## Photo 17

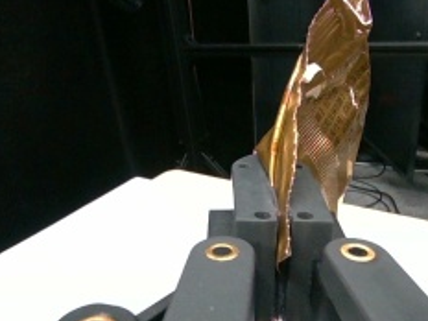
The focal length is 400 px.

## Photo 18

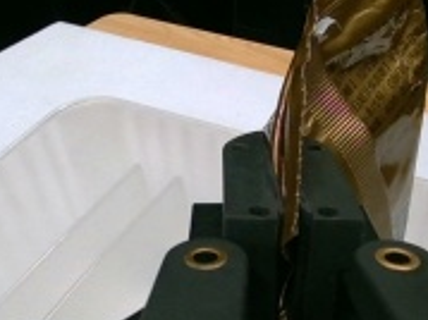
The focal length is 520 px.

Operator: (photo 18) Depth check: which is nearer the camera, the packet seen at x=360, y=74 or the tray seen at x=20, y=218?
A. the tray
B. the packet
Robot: B. the packet
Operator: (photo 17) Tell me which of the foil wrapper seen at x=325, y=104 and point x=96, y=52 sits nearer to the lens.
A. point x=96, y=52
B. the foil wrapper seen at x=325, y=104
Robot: B. the foil wrapper seen at x=325, y=104
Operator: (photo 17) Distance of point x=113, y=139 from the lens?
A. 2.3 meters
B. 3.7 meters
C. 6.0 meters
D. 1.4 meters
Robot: D. 1.4 meters
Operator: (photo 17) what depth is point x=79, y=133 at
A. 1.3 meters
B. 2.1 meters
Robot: A. 1.3 meters
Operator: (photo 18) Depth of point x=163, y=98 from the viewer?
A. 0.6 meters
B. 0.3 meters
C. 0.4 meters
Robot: C. 0.4 meters
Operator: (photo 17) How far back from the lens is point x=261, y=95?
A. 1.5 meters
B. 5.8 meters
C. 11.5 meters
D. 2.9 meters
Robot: A. 1.5 meters
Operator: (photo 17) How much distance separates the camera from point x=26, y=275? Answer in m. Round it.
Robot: 0.5 meters
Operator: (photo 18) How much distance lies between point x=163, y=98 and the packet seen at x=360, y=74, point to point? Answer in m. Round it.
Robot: 0.3 meters
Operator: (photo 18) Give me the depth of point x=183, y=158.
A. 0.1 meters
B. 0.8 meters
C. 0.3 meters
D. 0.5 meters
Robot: C. 0.3 meters
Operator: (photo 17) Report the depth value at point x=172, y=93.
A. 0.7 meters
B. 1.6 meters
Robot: B. 1.6 meters
